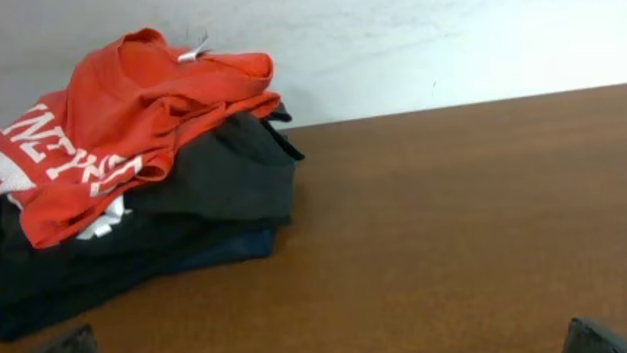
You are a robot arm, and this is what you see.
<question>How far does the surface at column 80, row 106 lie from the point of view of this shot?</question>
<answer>41.7 cm</answer>
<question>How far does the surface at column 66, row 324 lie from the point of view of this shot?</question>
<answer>37.1 cm</answer>
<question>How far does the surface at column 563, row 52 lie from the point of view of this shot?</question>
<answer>58.9 cm</answer>
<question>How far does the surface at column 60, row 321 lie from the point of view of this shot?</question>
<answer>37.3 cm</answer>
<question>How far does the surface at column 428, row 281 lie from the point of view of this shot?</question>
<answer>35.1 cm</answer>
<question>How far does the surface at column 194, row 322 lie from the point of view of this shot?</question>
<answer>35.1 cm</answer>
